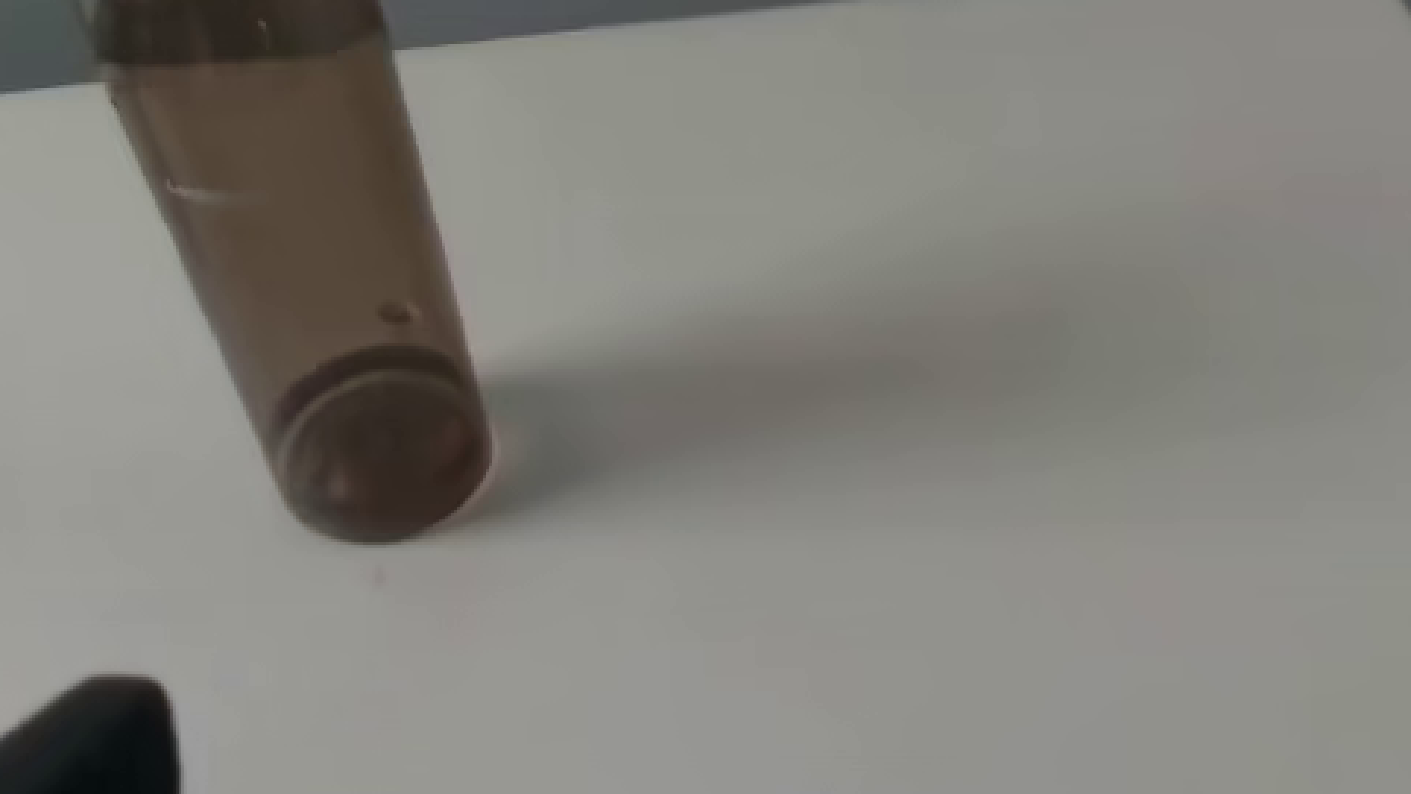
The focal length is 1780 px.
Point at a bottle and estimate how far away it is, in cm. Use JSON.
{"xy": [238, 33], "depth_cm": 39.2}
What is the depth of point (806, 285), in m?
0.585
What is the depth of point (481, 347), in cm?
56.8
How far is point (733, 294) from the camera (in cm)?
58.3
